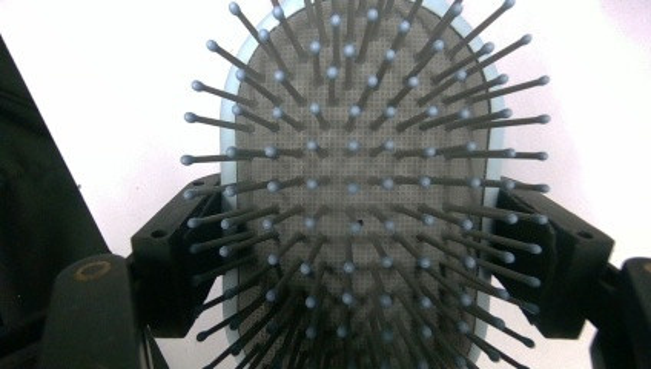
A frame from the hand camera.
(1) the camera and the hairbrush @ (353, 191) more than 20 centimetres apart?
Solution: No
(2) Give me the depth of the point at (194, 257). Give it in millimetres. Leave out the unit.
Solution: 72
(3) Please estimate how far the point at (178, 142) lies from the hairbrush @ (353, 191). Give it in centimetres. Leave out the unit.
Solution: 11.4
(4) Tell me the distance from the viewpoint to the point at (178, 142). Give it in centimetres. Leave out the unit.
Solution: 16.0
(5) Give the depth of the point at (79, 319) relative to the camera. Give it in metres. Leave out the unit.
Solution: 0.048
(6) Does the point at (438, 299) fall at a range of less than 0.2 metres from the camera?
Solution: Yes
